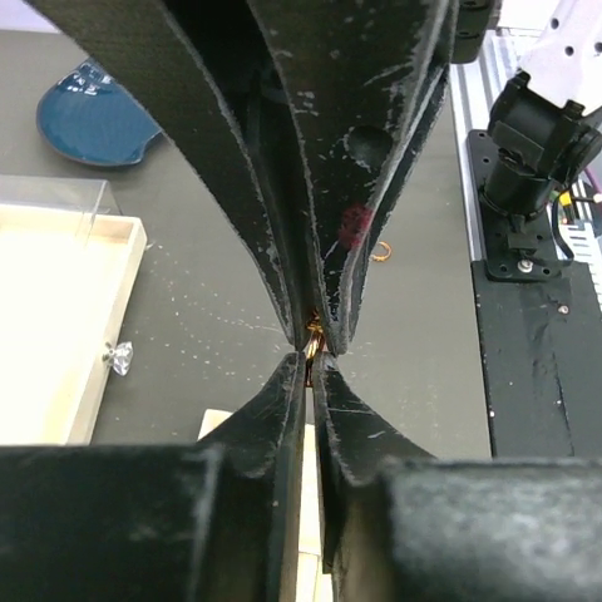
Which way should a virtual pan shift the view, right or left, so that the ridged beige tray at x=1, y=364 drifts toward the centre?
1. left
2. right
1.
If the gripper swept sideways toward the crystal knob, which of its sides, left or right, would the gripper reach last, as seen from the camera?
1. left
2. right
1.
